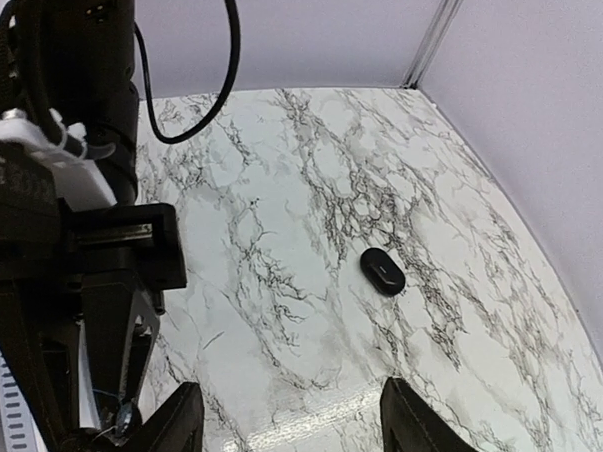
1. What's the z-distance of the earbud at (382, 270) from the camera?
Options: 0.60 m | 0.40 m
0.40 m
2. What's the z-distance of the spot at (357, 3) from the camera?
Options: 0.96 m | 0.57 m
0.57 m
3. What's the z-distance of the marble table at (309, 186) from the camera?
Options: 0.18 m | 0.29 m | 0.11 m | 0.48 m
0.48 m
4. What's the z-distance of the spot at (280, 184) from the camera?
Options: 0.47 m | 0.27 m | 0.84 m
0.47 m
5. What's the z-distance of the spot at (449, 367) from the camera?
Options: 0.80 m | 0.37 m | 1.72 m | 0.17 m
0.37 m
